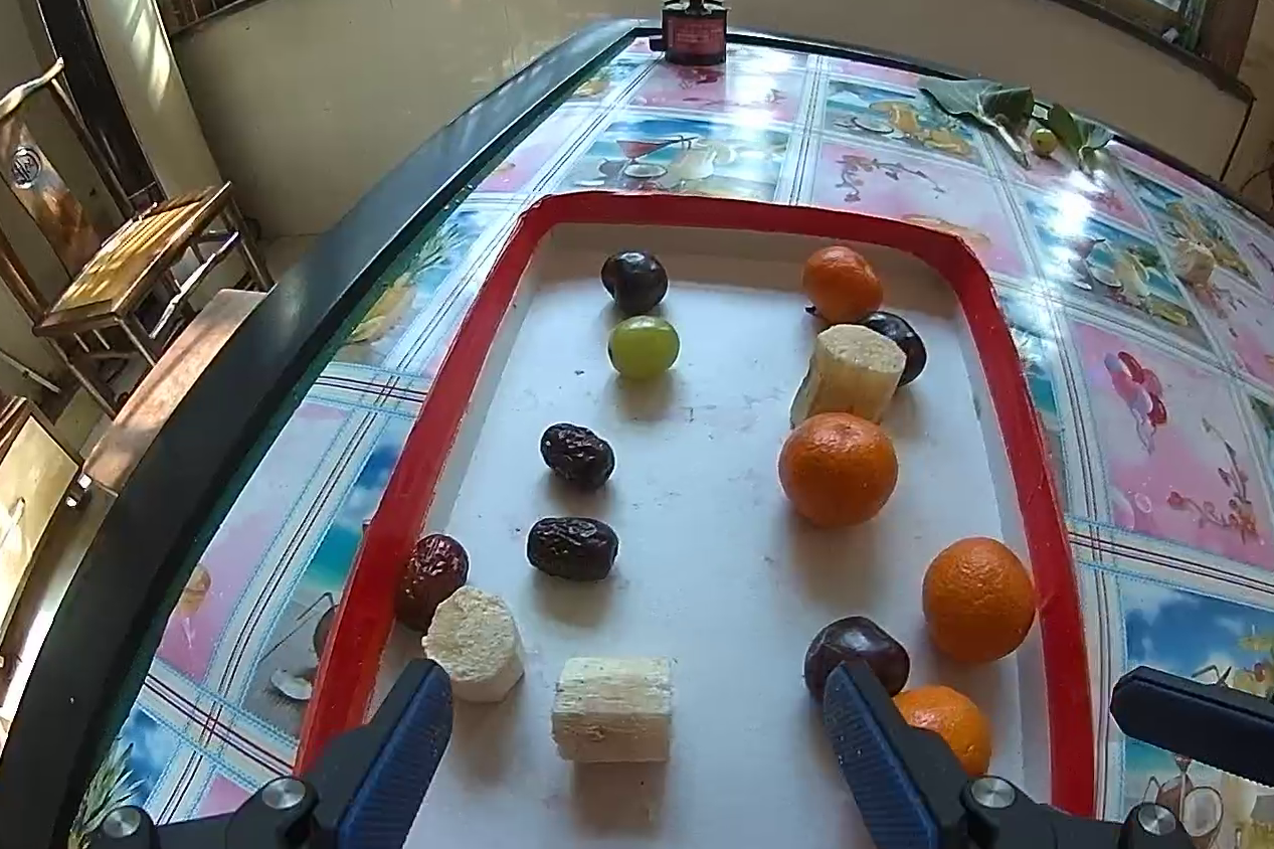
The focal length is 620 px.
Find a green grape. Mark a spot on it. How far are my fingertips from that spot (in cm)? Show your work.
Where the fingertips would meet: pixel (637, 665), depth ≈ 13.1 cm
Green grape: pixel (643, 347), depth ≈ 21.3 cm
Ahead = object depth − fingertip depth = 21.3 − 13.1 = 8.2 cm
Right of the fingertips ≈ 0.2 cm
Down from the fingertips ≈ -8.9 cm
Distance = √(ahead² + right² + down²) = √(8.2² + 0.2² + (-8.9)²) = 12.1 cm
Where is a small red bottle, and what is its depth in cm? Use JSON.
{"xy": [693, 20], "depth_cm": 40.7}
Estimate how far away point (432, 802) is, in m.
0.15
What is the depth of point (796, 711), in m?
0.16
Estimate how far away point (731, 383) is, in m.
0.22
